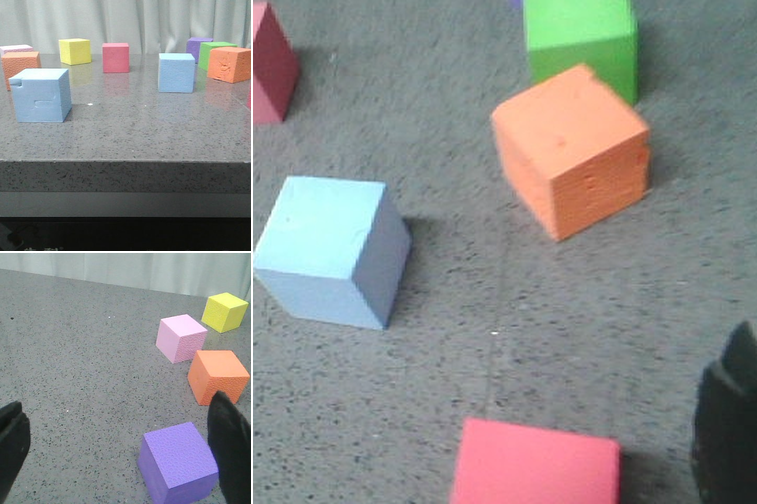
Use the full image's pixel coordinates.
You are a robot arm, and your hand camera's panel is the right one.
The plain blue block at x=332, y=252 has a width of 8.4 centimeters.
